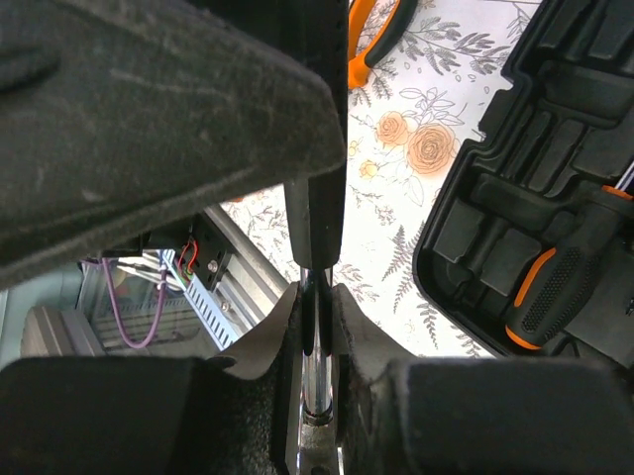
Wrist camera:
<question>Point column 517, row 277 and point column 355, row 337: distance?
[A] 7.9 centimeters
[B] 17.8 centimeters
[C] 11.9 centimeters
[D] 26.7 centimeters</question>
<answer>[B]</answer>
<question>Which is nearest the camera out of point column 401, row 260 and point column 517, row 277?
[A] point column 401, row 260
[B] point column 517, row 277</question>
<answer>[B]</answer>
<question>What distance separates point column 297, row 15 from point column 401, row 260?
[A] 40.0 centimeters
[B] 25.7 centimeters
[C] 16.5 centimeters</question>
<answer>[B]</answer>
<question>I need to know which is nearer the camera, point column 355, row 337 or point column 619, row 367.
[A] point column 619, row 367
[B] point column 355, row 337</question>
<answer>[B]</answer>
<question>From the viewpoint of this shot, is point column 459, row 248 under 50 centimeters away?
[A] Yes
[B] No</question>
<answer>[A]</answer>
